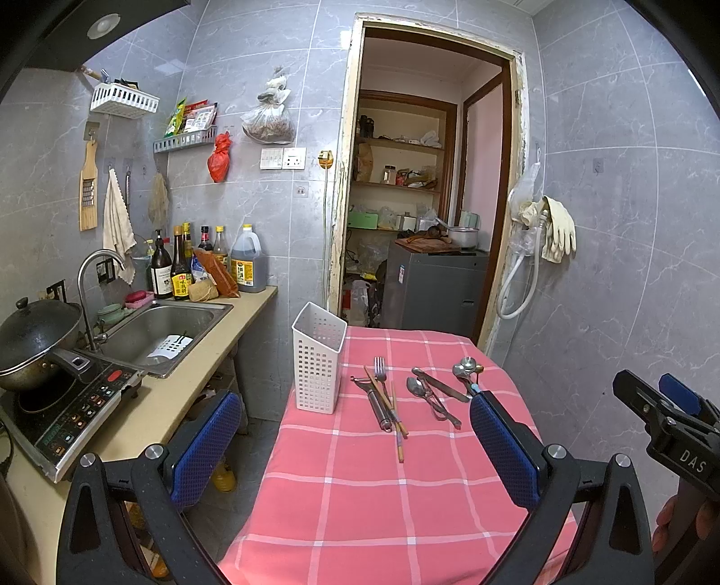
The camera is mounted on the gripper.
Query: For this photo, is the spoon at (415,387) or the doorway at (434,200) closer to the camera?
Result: spoon
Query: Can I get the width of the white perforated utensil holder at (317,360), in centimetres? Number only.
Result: 7.5
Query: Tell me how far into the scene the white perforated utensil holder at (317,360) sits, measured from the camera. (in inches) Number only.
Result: 17.0
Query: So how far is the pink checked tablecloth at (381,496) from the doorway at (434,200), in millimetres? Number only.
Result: 2323
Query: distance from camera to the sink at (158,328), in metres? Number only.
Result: 0.800
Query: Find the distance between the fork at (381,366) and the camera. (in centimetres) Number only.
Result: 61.9
